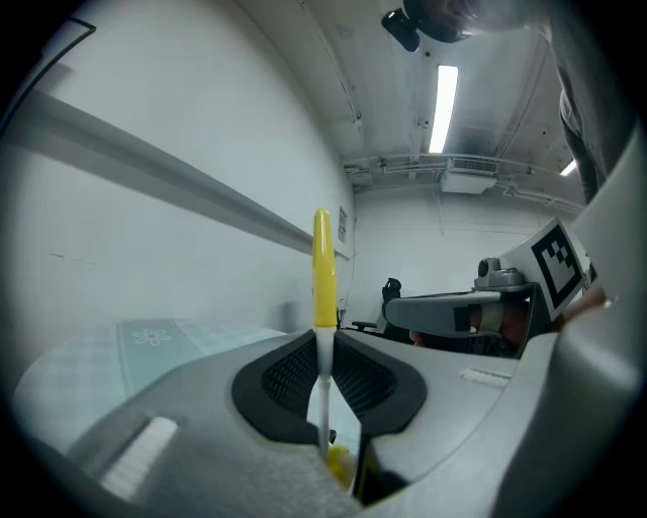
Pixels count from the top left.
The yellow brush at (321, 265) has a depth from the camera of 0.1 metres.
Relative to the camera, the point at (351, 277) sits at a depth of 3.1 metres.
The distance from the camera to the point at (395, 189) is 3.0 metres.
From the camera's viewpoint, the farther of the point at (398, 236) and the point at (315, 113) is the point at (398, 236).
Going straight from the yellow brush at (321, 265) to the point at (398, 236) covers 3.2 metres.
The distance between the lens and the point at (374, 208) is 3.1 metres.
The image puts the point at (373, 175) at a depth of 2.9 metres.
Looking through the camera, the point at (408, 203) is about 2.9 metres away.
